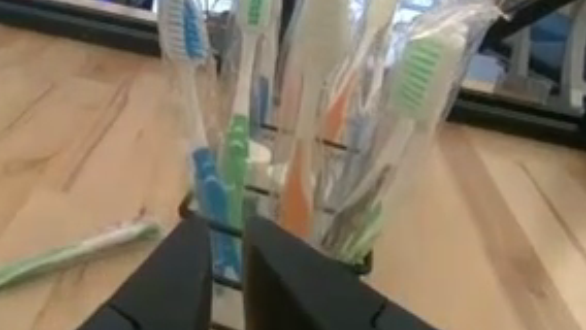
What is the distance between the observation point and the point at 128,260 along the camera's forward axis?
0.39 metres

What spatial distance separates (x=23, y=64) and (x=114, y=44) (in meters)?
0.13

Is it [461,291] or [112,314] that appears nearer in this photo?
[112,314]

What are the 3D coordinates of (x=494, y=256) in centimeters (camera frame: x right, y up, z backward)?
(13.7, -6.3, -50.6)

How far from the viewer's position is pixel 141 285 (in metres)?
0.08

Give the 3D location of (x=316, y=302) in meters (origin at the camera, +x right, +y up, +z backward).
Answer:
(0.002, -0.015, -0.077)

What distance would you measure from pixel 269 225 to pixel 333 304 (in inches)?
1.17

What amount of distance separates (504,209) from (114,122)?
1.075 feet

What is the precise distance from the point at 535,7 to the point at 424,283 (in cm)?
37.6

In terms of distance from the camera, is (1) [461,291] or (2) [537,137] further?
(2) [537,137]

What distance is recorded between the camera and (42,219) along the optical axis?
39.8cm

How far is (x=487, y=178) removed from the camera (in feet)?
2.08

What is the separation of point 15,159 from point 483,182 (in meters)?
0.40

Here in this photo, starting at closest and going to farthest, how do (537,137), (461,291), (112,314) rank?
(112,314) → (461,291) → (537,137)

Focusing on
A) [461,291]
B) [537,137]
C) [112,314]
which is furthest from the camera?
[537,137]

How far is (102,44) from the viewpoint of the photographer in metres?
0.72

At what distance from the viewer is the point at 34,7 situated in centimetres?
73.9

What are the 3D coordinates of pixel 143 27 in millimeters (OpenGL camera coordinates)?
(-173, 158, -748)

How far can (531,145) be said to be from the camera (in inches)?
29.29

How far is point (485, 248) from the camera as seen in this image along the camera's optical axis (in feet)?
1.69

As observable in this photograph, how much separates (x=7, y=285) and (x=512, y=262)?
0.34 m

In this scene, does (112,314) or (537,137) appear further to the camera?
(537,137)

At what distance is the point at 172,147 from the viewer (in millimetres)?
533
